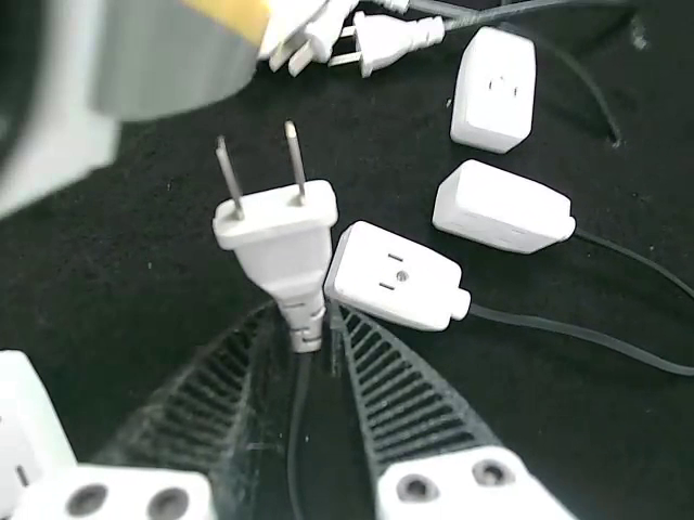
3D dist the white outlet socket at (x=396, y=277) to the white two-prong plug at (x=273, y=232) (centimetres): 9
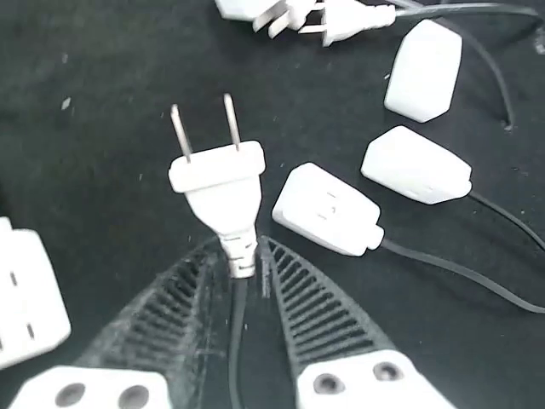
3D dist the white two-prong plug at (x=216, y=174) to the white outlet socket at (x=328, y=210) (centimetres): 10
